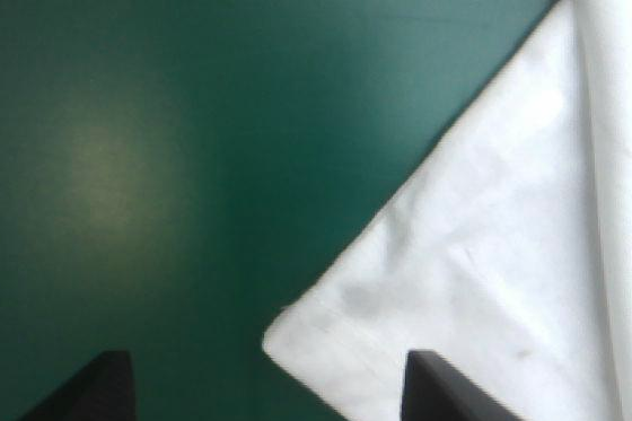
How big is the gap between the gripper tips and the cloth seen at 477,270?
7.3 centimetres

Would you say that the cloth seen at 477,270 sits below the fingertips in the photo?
no

